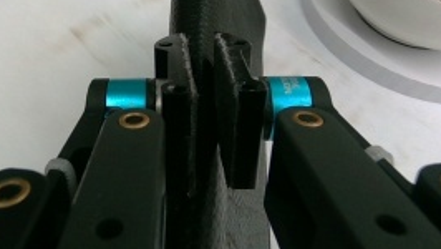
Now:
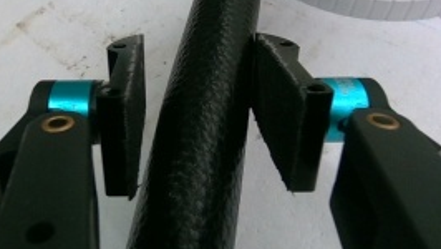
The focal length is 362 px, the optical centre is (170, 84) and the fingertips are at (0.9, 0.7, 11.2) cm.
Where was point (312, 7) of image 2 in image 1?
[355, 72]
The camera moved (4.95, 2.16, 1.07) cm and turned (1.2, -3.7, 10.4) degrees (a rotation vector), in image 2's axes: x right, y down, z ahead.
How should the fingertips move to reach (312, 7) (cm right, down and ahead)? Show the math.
Match in image 1: (355, 72)
Lens distortion: small
Corrected for the turn = (355, 72) rotated by (-1.2, 3.7, -10.4) degrees = (380, 43)
Parallax in x = 380 - 312 = 68 px
Pixels from centre = 380 - 170 = 210 px
Depth = (focal length * move right - pixels from centre * move ahead) / parallax = (362 * 4.95 - 210 * 1.07) / 68 = (1791.9 - 224.7) / 68 = 1567.2 / 68 = 23.0 cm
Right of the camera = (x - centre x) * depth / focal length = (312 - 170) * 23.0 / 362 = 9.0 cm
Down from the camera = (y - centre y) * depth / focal length = (7 - 84) * 23.0 / 362 = -4.9 cm
Offset = (right, down, depth) - fingertips = (9.0, -4.9, 23.0) - (0.9, 0.7, 11.2) = (8.1, -5.6, 11.8) cm
Between the fingers? no
